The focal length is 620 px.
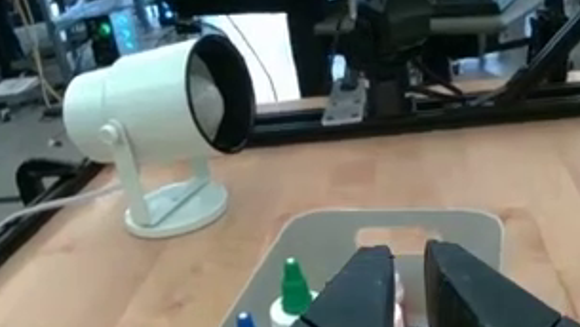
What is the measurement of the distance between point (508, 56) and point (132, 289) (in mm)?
681

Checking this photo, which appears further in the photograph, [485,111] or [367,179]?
[485,111]

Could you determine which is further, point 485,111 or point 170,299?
point 485,111

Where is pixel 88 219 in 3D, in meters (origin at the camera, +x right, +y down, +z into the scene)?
(-0.212, 0.059, 0.675)

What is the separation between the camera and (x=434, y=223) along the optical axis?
39.1cm

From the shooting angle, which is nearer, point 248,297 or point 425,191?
point 248,297

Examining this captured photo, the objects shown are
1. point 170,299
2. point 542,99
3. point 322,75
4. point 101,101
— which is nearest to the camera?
point 170,299

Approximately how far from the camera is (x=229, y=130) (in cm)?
59.2

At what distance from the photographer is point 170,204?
633mm

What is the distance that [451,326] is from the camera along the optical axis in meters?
0.085

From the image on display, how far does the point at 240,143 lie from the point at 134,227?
134 millimetres

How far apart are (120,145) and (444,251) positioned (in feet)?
1.631

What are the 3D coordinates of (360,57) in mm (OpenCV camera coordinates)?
(85, -126, 730)

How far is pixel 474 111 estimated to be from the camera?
72.9 centimetres

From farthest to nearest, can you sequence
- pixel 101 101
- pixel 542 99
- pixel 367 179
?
1. pixel 542 99
2. pixel 367 179
3. pixel 101 101

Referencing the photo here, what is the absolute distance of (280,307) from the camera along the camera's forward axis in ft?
0.972

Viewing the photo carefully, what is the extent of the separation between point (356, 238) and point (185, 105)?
0.200m

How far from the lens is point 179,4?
4.256ft

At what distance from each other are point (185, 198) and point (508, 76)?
1.459 feet

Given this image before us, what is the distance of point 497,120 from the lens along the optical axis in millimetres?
728

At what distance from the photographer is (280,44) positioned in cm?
126.5

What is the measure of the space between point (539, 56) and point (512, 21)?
22.6cm

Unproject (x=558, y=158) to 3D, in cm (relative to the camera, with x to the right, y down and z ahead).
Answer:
(27.7, -0.5, 61.2)
